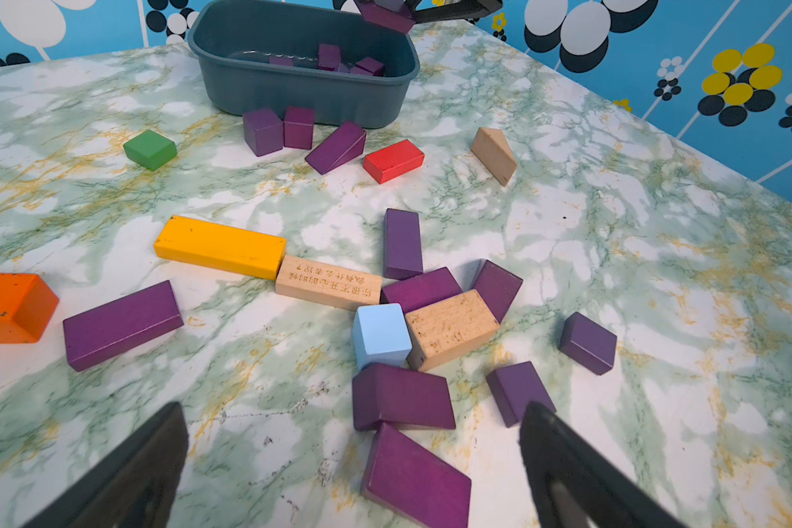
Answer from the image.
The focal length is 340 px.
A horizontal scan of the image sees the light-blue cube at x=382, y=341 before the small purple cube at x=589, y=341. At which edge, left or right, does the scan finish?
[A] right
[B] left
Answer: A
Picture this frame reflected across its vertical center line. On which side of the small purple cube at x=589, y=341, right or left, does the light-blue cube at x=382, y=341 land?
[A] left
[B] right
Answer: B
